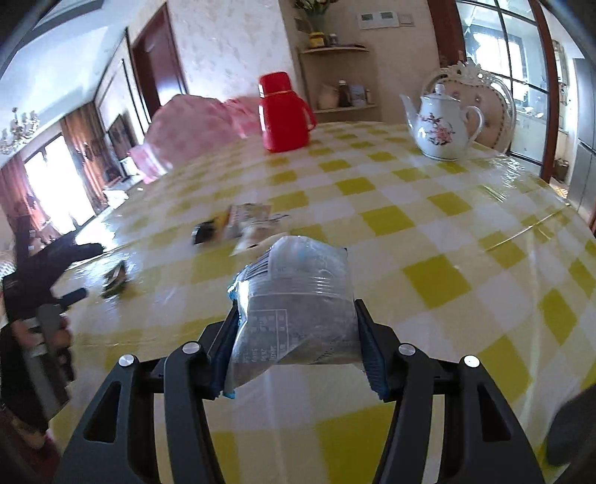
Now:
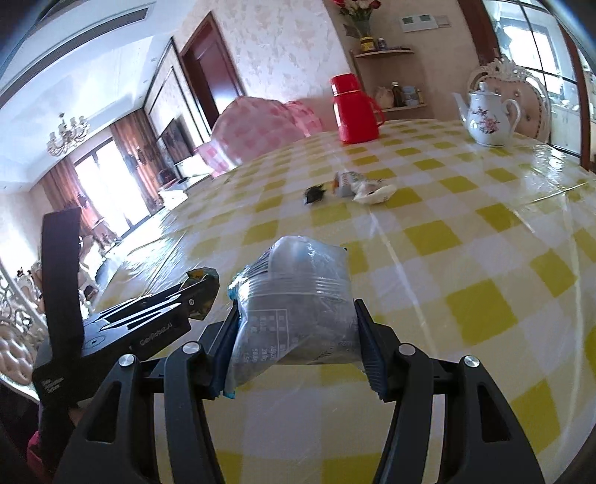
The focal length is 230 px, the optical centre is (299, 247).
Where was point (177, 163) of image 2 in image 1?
[122, 160]
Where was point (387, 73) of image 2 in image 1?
[335, 71]
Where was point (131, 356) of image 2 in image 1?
on the gripper
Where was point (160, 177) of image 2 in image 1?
[105, 174]
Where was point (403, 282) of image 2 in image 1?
[265, 393]
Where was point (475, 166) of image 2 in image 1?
[417, 189]
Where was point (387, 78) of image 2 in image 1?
[334, 76]
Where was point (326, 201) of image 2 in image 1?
[215, 241]
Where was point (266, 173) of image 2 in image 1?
[178, 189]
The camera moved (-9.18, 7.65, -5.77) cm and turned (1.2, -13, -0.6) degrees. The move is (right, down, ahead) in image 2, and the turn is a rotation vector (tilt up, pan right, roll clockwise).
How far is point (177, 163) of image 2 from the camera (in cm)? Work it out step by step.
Same point in image 1: (122, 160)
Lens distortion: too large to triangulate
Depth by eye ≈ 374.8 cm
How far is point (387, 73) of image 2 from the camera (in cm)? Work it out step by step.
Same point in image 1: (335, 71)
Lens distortion: too large to triangulate
Depth by eye ≈ 102.5 cm
